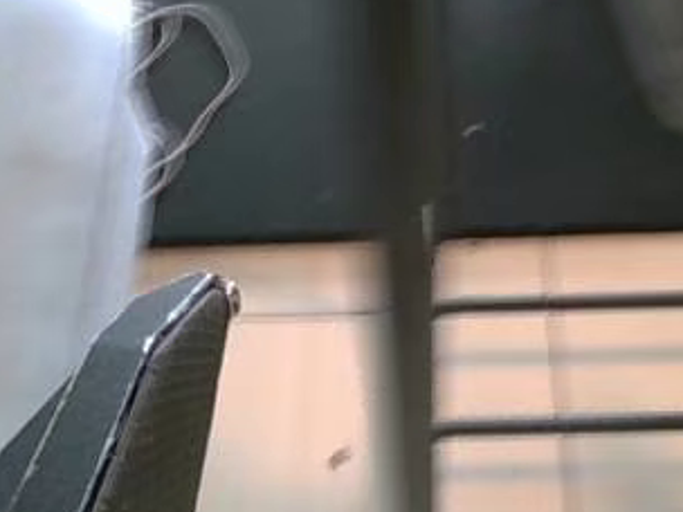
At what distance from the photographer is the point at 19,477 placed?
0.078 meters

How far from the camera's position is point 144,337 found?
0.090 metres

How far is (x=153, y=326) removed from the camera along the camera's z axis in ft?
0.301

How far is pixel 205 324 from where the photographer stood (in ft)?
0.316

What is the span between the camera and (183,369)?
0.299 feet

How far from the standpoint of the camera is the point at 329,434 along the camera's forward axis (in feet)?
2.652

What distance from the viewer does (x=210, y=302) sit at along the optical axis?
99 millimetres

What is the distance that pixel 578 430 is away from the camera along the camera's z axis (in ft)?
2.535

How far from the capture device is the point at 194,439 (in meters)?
0.095
